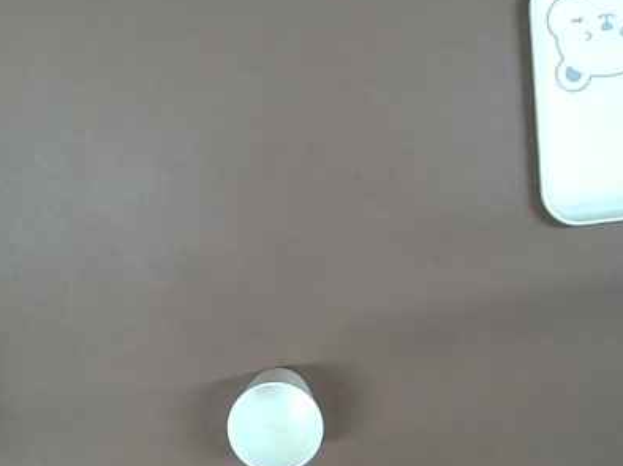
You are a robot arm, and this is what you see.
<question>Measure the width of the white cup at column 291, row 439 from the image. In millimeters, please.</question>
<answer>78 millimeters</answer>
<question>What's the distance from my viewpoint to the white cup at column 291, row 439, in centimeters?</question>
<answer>49.1 centimeters</answer>
